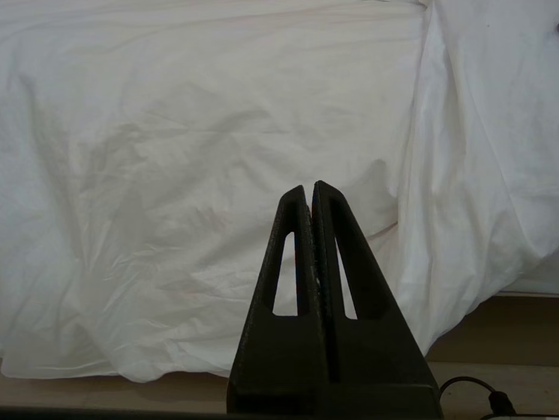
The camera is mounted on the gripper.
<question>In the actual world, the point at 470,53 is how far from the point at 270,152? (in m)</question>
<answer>0.230</answer>
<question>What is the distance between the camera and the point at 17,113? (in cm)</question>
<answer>45.5</answer>
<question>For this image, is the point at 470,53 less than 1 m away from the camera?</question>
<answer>yes</answer>
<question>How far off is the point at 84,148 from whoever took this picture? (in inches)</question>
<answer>16.9</answer>
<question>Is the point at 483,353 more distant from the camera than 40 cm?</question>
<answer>yes</answer>
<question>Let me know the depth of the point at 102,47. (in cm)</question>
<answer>46.9</answer>
